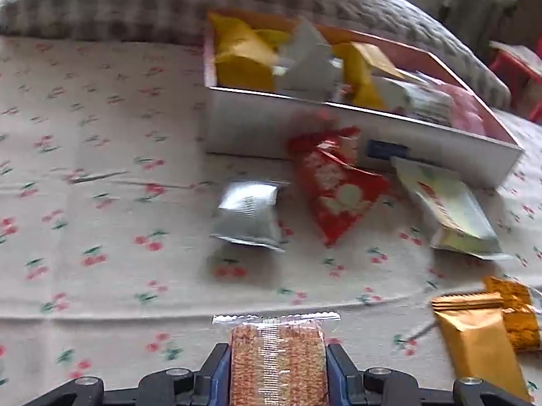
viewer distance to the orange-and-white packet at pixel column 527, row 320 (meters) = 0.207
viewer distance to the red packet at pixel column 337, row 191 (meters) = 0.229
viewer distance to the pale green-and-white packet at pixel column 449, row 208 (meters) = 0.256
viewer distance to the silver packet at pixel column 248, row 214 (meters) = 0.209
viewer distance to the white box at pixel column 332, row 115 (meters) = 0.250
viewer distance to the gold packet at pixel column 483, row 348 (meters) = 0.188
